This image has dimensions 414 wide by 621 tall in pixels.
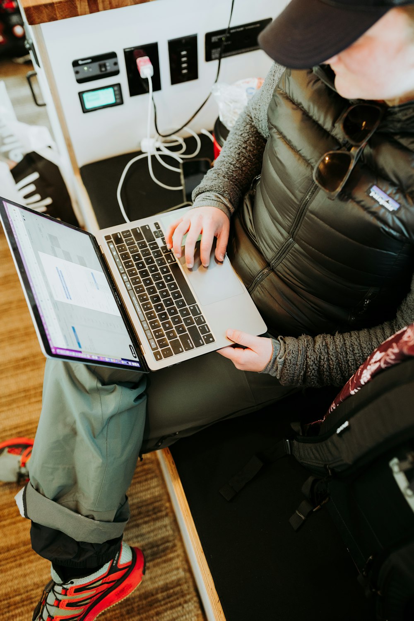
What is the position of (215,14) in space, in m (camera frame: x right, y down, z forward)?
(0.02, -0.77, 1.08)

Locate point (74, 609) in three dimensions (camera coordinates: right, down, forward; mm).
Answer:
(-284, 639, 892)

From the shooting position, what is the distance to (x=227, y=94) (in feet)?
3.92

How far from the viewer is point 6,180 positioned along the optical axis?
1.30 m

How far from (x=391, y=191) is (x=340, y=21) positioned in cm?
25

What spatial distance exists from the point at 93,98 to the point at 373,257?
0.86m

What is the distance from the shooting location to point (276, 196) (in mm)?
809

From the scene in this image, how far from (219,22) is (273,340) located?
881mm

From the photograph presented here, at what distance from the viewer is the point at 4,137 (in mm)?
1256

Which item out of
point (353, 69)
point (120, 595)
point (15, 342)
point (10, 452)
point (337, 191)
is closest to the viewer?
point (353, 69)

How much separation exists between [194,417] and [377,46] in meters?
0.69

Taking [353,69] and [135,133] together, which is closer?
[353,69]

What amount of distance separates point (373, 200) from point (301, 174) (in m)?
0.14

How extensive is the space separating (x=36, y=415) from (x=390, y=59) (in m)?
1.23

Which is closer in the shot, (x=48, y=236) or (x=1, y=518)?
(x=48, y=236)

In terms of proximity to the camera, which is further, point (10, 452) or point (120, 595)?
point (10, 452)

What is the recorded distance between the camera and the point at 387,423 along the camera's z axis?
58cm

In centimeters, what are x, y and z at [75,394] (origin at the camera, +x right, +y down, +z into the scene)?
(-24, 15, 75)

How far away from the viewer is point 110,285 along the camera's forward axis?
85cm

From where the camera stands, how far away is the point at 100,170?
4.15ft

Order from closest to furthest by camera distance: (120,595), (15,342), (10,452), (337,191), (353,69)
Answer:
(353,69), (337,191), (120,595), (10,452), (15,342)

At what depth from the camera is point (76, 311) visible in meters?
0.70

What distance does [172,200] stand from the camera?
1.20 m
